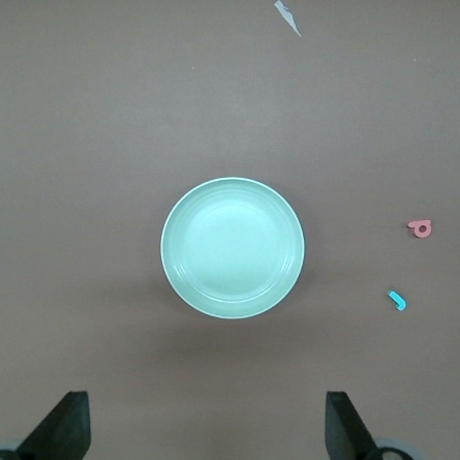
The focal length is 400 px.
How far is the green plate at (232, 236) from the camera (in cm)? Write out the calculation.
True span ≈ 19.7 cm
Edges: (161, 248), (304, 248)
Span in pixels = 304 - 161 = 143 px
Depth = focal length × true span / span in pixels = 400 × 19.7 / 143 = 55.1 cm
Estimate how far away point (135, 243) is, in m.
0.575
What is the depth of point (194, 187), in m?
0.565
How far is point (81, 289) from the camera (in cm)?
58.4
